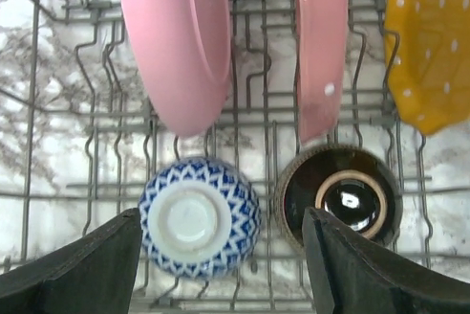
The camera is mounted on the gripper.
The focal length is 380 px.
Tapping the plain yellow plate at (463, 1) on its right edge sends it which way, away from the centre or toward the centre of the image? toward the centre
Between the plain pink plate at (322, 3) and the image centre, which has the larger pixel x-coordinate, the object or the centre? the object
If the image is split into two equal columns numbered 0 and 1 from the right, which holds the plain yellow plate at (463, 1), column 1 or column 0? column 0
